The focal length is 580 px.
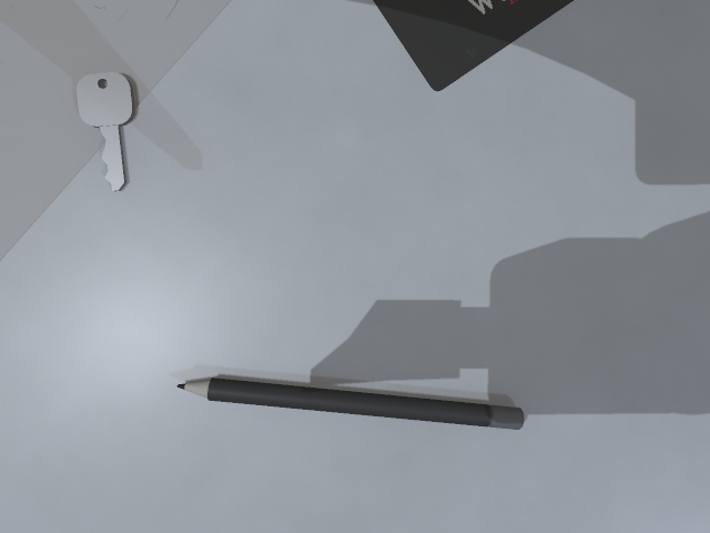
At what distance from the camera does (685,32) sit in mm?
238

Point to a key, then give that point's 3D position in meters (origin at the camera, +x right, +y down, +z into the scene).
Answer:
(108, 117), at (-0.099, -0.060, 0.240)

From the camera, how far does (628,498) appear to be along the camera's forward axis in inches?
9.62

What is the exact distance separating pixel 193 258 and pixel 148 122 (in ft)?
0.19

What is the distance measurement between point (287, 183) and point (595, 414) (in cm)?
16.5

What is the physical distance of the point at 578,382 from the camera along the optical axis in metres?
0.24

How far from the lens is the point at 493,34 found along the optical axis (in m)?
0.24

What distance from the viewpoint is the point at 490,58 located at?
240 mm

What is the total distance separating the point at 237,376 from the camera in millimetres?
246

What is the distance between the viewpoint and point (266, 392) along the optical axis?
0.776ft

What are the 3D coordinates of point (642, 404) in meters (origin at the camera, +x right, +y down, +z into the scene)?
(0.126, 0.061, 0.243)

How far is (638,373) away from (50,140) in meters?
0.27

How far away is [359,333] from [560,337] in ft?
0.28

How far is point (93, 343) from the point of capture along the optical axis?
246 millimetres

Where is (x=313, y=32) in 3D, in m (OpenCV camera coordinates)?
(-0.017, -0.097, 0.241)

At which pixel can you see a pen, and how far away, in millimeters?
(357,403), 236 millimeters
